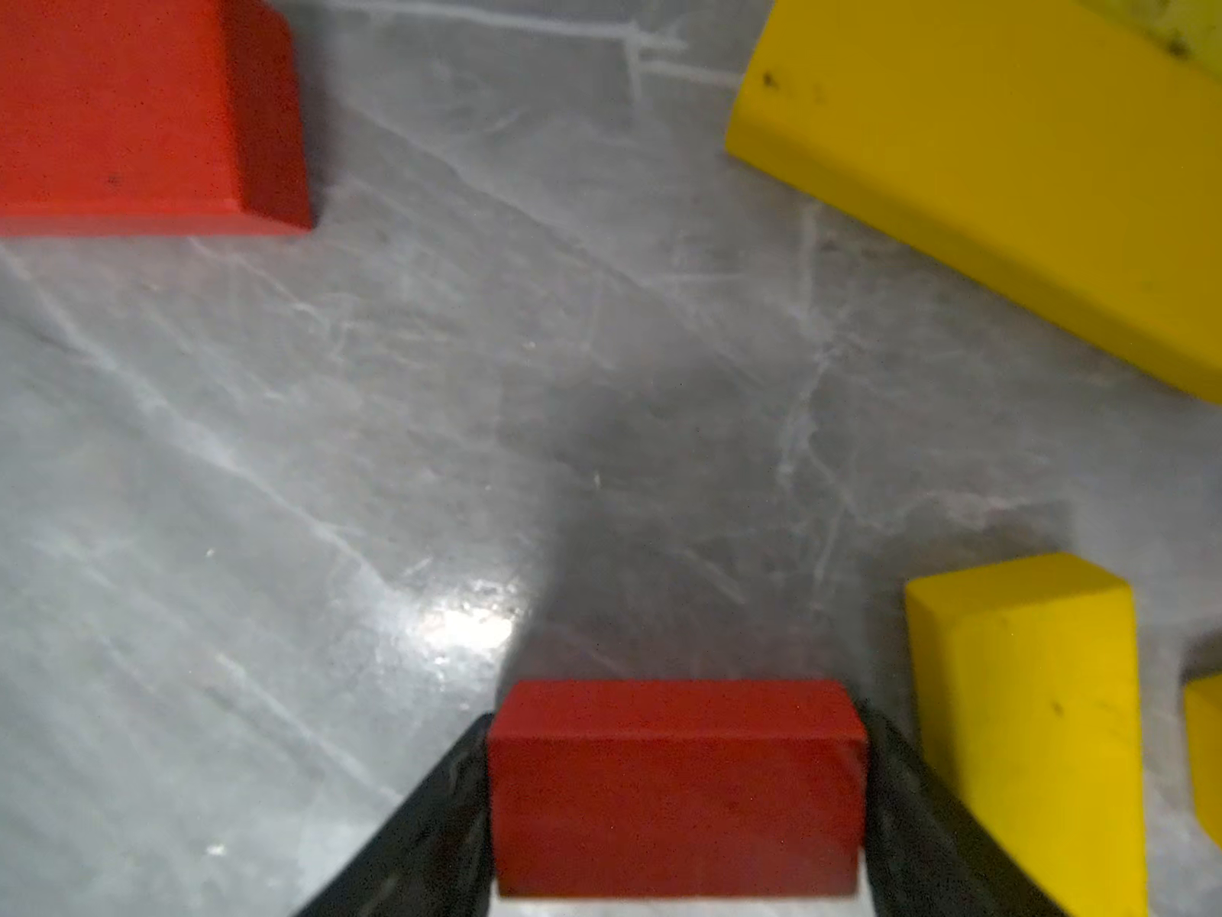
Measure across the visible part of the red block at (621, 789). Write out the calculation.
Physical size ~ 5.8 cm
Edges: (490, 789), (864, 789)
Apparent size = 864 - 490 = 374 px
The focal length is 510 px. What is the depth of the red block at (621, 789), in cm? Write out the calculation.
Depth = focal length * physical size / apparent size = 510 * 5.8 / 374 = 7.9 cm
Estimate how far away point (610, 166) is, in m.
0.081
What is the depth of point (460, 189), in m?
0.081
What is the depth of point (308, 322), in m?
0.085
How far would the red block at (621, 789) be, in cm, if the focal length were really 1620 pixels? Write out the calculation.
Depth = focal length * physical size / apparent size = 1620 * 5.8 / 374 = 25.1 cm
